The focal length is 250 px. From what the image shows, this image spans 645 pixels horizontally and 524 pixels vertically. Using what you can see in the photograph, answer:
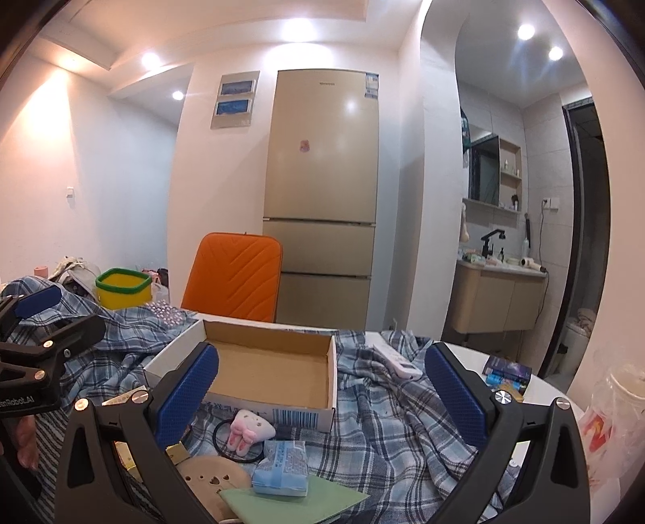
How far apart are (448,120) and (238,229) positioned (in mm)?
1490

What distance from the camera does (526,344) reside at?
1.412 metres

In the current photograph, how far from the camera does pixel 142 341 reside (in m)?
0.320

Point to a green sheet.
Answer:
[294,502]

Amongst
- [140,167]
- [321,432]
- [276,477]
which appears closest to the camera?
[276,477]

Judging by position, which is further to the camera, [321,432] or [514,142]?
[514,142]

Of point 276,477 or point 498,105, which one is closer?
point 276,477

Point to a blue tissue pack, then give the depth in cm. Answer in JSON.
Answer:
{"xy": [282, 468], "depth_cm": 14.3}

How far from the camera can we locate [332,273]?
44.98 inches

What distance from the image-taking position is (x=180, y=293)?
5.659 ft

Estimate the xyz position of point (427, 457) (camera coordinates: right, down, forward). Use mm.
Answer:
(105, 186, 179)

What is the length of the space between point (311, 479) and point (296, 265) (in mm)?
1001

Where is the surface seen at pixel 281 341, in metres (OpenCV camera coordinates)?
(-0.069, 0.119, 0.407)

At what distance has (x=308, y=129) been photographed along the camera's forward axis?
1.015m

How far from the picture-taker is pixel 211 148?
149.9cm

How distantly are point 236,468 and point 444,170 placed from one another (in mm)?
1379

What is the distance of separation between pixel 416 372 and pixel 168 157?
3.825 metres

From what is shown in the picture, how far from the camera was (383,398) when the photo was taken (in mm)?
296

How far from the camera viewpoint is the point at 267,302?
2.188 feet

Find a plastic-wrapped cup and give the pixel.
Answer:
(613,423)

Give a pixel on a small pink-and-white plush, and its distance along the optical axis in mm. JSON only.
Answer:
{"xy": [248, 431], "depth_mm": 195}

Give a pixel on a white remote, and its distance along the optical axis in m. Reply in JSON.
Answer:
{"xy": [397, 361], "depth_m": 0.347}
